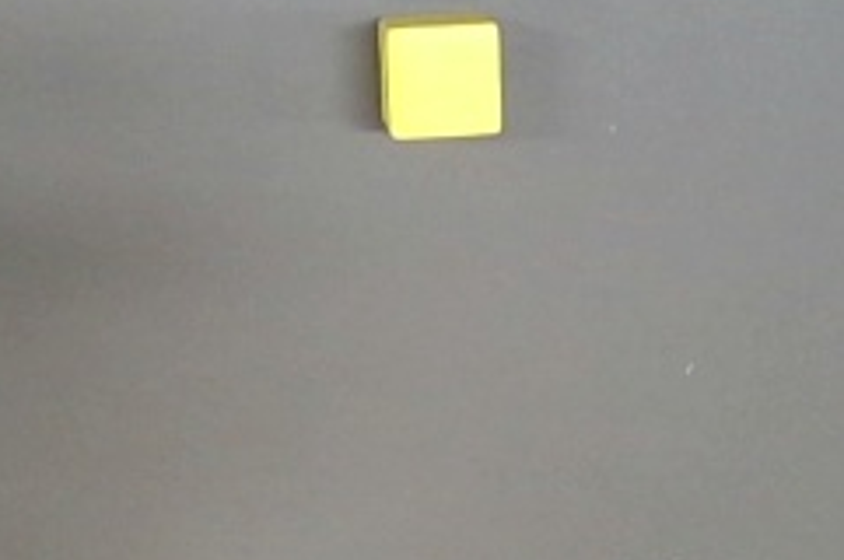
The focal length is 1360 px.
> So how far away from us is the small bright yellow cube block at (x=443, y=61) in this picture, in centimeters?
59.0 centimeters
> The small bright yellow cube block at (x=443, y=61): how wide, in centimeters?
5.0 centimeters
